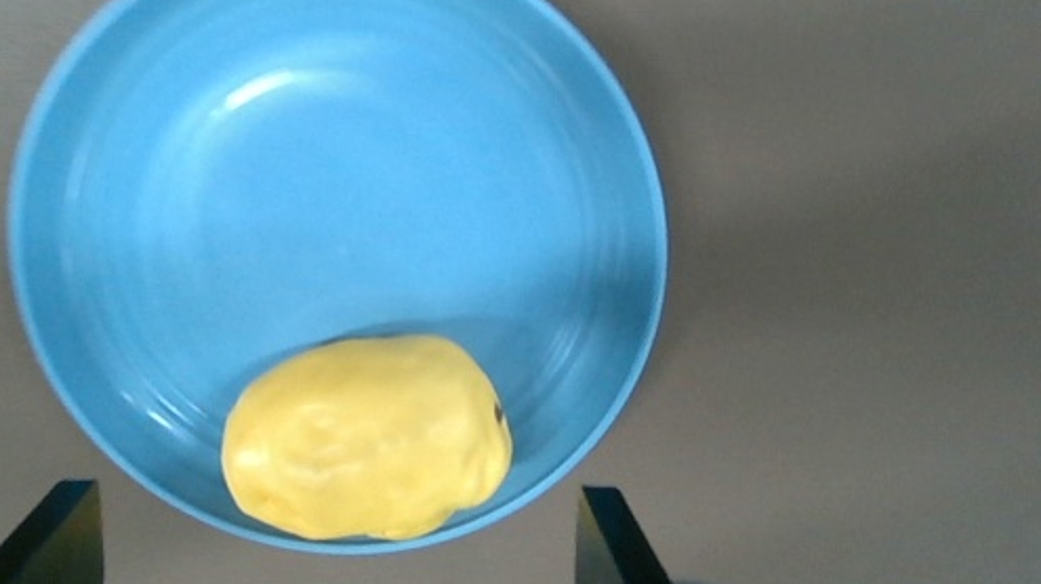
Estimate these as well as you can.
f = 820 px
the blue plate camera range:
25.9cm
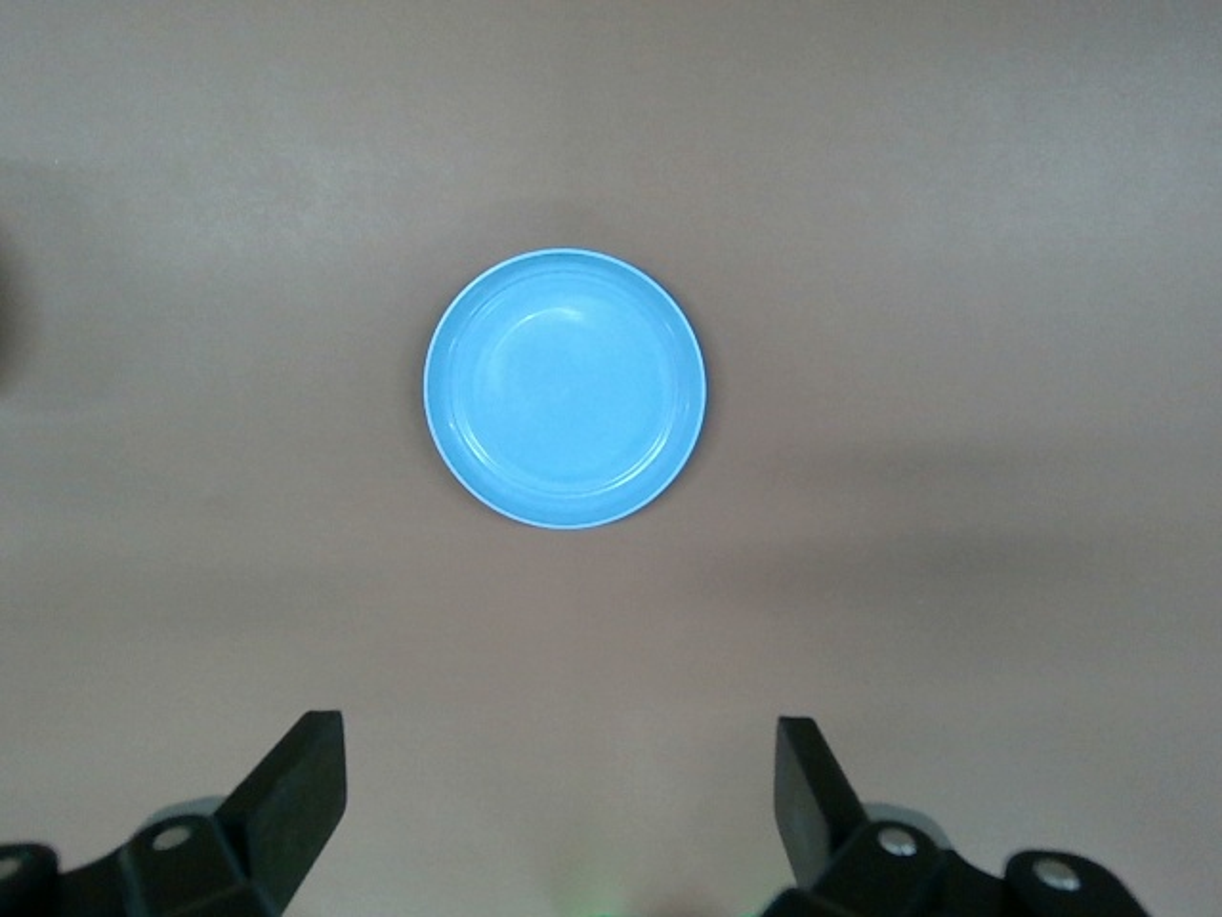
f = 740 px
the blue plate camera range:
53.5cm
